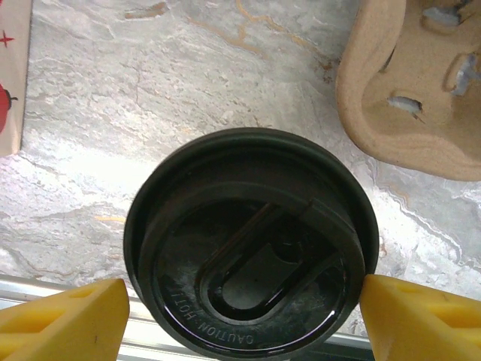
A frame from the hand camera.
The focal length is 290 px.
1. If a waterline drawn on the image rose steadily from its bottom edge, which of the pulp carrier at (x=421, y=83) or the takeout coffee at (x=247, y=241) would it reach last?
The pulp carrier.
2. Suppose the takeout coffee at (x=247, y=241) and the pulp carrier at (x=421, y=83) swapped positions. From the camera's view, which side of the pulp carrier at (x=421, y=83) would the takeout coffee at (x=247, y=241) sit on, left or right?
Right.
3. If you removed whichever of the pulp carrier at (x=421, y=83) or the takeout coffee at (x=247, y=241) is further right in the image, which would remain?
The takeout coffee.
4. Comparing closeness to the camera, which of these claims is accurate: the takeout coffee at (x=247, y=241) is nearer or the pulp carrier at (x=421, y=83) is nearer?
The takeout coffee is nearer.
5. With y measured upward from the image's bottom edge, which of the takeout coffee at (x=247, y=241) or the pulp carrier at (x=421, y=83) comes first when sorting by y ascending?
The takeout coffee.
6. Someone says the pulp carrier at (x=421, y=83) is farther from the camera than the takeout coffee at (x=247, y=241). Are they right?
Yes.
